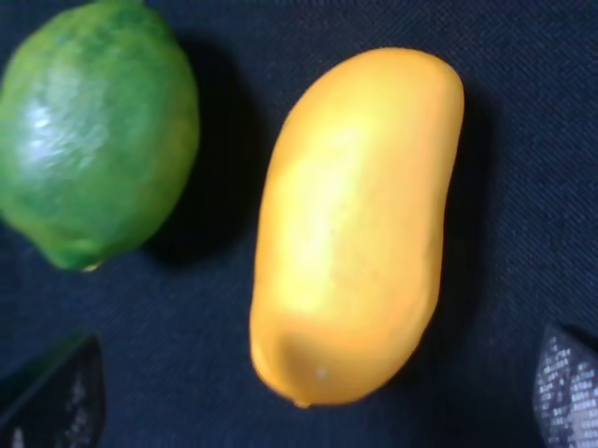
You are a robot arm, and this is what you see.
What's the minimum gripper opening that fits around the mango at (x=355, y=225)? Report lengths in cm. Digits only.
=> 5.8
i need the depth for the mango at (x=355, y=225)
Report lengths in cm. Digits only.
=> 16.5
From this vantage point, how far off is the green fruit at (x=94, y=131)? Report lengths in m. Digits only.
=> 0.172
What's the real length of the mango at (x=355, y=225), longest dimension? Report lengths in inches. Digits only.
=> 4.4
